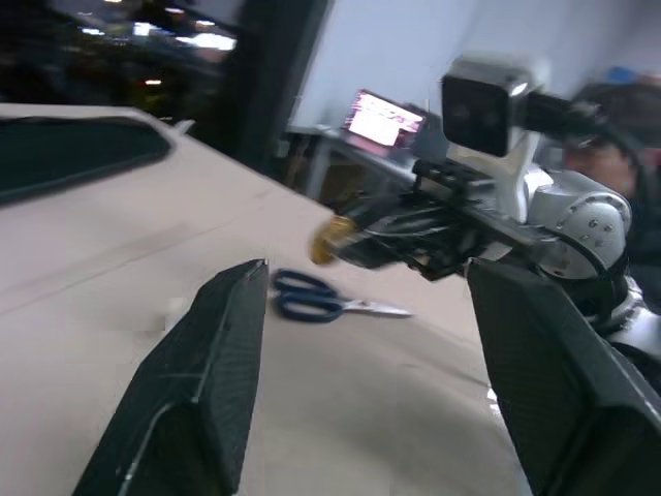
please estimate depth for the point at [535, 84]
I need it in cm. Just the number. 18.6
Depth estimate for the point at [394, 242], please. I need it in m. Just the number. 0.188
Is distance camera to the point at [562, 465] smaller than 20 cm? yes
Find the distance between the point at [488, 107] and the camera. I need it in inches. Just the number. 7.8
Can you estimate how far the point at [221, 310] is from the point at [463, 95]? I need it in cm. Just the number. 17.7
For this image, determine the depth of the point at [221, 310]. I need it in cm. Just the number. 7.4
